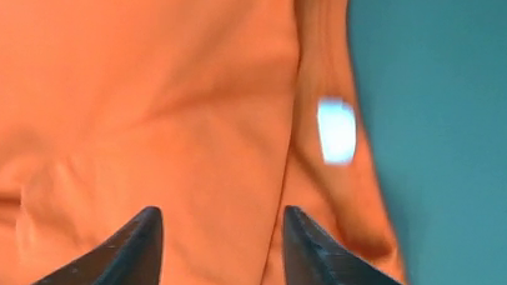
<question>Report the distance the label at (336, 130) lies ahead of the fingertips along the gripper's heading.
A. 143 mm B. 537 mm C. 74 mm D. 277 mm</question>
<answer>C. 74 mm</answer>
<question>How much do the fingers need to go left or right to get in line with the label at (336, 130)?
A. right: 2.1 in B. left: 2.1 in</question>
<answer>A. right: 2.1 in</answer>
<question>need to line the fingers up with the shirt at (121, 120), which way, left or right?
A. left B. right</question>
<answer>A. left</answer>
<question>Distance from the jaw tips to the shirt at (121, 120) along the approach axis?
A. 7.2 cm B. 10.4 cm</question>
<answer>B. 10.4 cm</answer>
